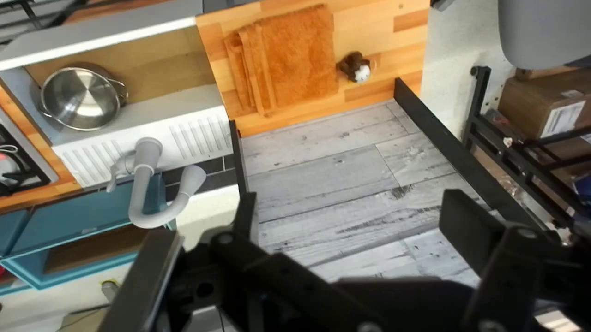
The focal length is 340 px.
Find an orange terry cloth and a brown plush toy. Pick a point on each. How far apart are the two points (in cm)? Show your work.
Orange terry cloth: at (298, 30), depth ≈ 56.4 cm
Brown plush toy: at (353, 65), depth ≈ 61.2 cm
Offset across the image ≈ 10.9 cm
Depth offset = 61.2 - 56.4 = 4.8 cm
Straight-line distance = √(offset across the image² + depth offset²) = √(10.9² + 4.8²) = 11.9 cm
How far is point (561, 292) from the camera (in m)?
0.114
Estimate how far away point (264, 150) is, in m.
0.641
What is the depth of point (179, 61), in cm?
64.9
